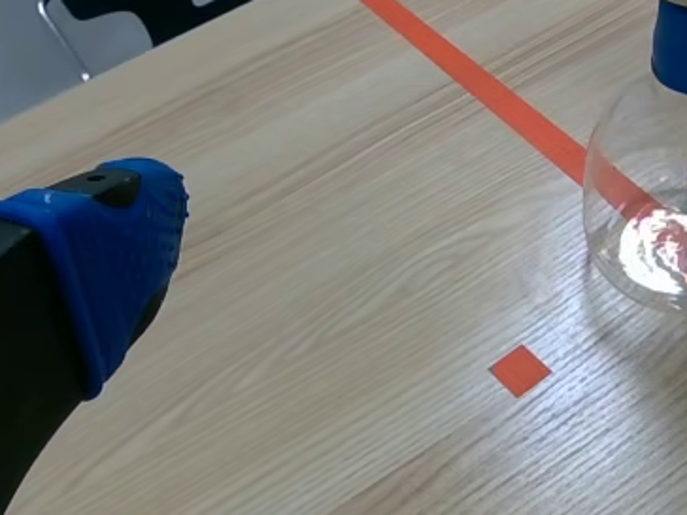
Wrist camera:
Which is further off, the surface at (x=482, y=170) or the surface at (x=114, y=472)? The surface at (x=482, y=170).
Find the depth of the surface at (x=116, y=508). About 333 millimetres.
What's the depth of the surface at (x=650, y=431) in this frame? About 292 millimetres.
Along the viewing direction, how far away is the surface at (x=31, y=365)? About 88 millimetres.
